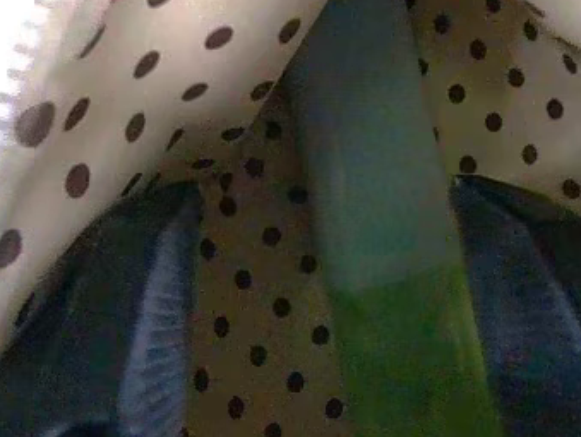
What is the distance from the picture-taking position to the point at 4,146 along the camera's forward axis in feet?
0.21

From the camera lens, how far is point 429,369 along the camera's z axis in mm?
110

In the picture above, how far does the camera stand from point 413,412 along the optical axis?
0.360 feet

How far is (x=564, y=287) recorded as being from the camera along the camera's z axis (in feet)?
0.23

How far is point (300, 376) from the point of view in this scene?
0.13 m

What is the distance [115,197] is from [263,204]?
4.9 cm

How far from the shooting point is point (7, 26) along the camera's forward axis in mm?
61

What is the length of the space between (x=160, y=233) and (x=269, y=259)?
5.5 centimetres

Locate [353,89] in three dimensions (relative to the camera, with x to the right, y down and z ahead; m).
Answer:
(0.010, -0.021, 0.111)

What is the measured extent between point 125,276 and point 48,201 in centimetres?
1.2

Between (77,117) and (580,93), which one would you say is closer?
(77,117)

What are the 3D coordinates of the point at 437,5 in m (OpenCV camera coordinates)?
(0.028, -0.040, 0.125)

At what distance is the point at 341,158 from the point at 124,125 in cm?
4.2

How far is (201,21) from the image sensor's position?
77 millimetres

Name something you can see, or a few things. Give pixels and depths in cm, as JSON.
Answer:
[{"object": "green marker", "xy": [384, 317], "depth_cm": 11.0}]

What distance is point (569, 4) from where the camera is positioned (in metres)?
0.08

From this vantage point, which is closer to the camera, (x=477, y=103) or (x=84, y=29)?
(x=84, y=29)
